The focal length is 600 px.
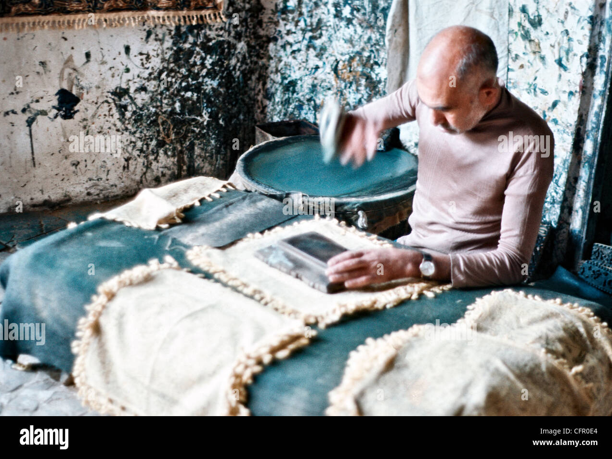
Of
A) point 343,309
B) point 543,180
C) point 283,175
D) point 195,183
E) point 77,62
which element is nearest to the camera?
point 343,309

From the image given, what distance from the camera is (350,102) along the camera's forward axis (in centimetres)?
367

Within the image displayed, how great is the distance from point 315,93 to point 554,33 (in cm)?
166

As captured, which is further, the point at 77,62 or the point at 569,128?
the point at 77,62

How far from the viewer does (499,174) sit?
1908 mm

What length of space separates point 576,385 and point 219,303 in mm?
877

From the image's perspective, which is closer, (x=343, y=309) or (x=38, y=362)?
(x=343, y=309)

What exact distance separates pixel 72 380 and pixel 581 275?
211 cm

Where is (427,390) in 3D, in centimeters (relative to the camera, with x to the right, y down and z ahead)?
(25, 33, 123)

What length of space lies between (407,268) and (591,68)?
140 centimetres

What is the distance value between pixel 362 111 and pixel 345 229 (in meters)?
0.58

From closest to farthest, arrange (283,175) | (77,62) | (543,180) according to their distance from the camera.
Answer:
(543,180) < (283,175) < (77,62)

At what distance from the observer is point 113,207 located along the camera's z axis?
151 inches

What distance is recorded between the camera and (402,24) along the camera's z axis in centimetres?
310

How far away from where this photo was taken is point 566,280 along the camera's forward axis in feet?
8.61

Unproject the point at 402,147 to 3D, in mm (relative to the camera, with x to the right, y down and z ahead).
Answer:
(545, -463, 3388)

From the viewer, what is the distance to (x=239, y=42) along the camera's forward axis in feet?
13.1

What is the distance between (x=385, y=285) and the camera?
5.44 feet

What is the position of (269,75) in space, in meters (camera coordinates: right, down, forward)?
(-0.25, -1.07, 4.15)

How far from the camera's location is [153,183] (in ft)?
13.5

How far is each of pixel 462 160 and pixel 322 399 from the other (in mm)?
1092

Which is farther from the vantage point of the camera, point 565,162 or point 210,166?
point 210,166

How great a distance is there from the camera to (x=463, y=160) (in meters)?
2.01
